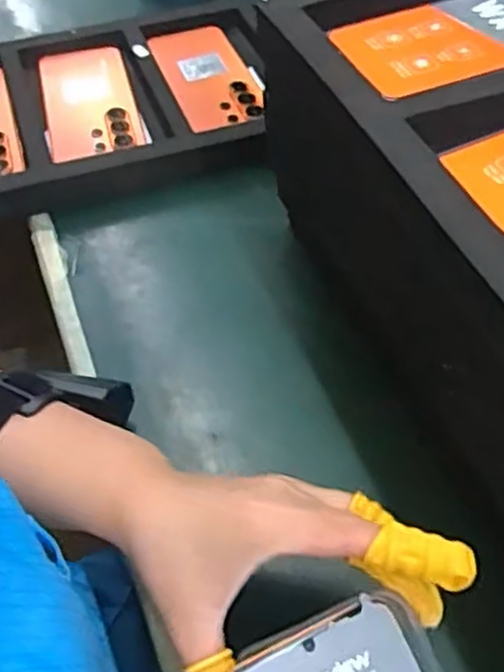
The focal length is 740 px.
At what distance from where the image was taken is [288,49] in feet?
1.253

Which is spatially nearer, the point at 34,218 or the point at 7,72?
the point at 34,218

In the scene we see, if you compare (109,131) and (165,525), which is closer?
(165,525)

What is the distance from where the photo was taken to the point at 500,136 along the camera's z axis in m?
0.338

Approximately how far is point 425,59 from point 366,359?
17.5 cm

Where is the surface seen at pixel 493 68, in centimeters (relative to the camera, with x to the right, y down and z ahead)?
(12.2, -13.7, 37.2)

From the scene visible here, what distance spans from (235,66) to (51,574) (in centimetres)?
51.0

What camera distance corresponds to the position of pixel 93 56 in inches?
26.60

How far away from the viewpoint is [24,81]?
25.85 inches

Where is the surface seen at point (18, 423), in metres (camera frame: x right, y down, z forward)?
(-0.114, 0.042, 0.362)

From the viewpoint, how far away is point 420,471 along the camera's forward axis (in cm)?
40.9

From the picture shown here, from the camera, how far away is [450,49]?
1.268ft

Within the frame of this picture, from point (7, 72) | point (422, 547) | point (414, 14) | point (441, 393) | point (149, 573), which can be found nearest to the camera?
point (422, 547)

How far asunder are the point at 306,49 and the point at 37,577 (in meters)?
0.279

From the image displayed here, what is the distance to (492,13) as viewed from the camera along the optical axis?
41.0 centimetres

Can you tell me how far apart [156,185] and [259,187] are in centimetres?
8.0

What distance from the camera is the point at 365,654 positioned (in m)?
0.299

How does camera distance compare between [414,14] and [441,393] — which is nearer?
[441,393]

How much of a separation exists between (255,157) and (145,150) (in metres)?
0.087

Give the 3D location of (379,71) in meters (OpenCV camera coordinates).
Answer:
(0.065, -0.136, 0.374)

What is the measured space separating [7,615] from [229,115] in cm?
46.3

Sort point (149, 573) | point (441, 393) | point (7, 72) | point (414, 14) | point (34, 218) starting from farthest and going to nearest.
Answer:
point (7, 72), point (34, 218), point (414, 14), point (441, 393), point (149, 573)

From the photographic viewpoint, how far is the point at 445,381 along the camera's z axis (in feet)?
1.153
